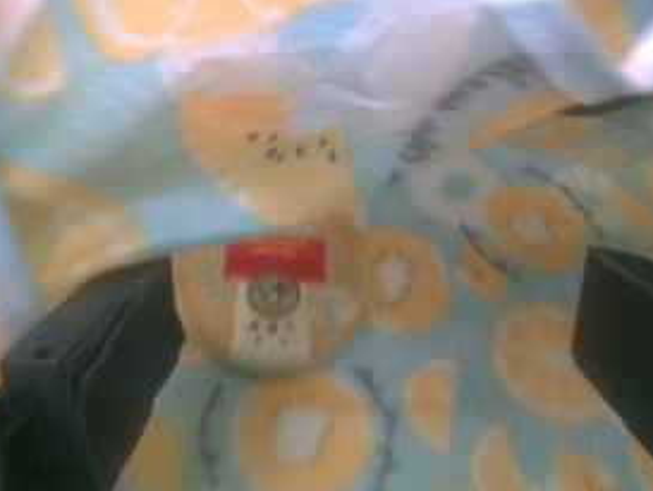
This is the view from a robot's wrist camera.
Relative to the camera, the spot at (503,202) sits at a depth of 24 centimetres.
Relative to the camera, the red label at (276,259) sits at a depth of 21 centimetres.
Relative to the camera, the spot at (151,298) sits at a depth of 8 centimetres.
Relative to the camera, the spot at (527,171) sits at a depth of 25 centimetres.
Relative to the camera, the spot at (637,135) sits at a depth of 27 centimetres.
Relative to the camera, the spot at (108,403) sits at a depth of 7 centimetres.
